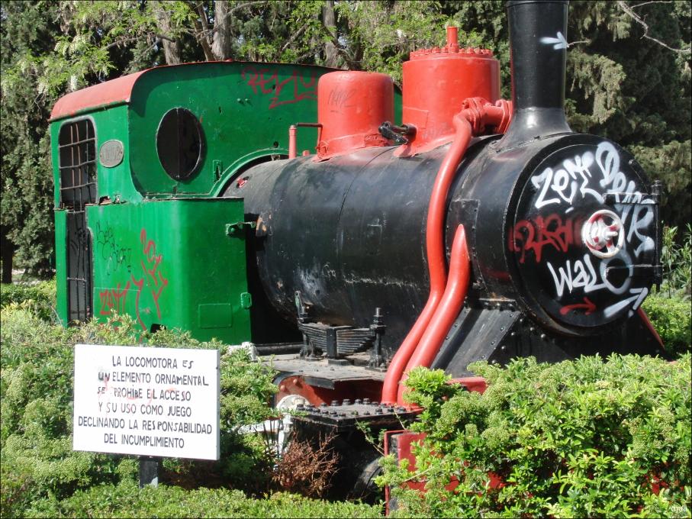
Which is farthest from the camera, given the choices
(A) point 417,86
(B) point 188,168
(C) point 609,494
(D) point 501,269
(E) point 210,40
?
(E) point 210,40

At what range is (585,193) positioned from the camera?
16.5ft

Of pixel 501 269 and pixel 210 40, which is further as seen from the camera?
pixel 210 40

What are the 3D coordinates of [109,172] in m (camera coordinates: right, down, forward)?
(-1.89, -0.70, 7.66)

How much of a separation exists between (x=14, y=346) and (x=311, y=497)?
210cm

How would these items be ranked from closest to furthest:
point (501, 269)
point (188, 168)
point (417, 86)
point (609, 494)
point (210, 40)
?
1. point (609, 494)
2. point (501, 269)
3. point (417, 86)
4. point (188, 168)
5. point (210, 40)

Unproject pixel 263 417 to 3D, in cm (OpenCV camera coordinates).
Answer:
(-44, 85, 515)

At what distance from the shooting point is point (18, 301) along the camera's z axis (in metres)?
14.7

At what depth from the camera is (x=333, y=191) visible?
6.22 meters

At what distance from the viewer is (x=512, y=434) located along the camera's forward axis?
4172 mm

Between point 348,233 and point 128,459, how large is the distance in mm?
1882

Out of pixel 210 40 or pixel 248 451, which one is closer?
pixel 248 451

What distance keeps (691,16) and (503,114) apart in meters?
22.0

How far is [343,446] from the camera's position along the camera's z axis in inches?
218

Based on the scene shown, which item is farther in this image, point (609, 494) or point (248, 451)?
point (248, 451)

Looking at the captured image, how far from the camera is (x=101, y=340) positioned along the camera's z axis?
5840 millimetres

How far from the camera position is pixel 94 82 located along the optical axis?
18125mm

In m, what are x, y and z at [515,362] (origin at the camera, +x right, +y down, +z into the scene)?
(0.80, 0.49, 4.57)

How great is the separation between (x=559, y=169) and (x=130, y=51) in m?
15.7

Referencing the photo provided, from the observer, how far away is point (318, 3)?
14648mm

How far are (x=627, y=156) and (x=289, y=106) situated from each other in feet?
12.0

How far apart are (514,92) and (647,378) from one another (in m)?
1.95

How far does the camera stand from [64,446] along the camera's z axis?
5.11 meters
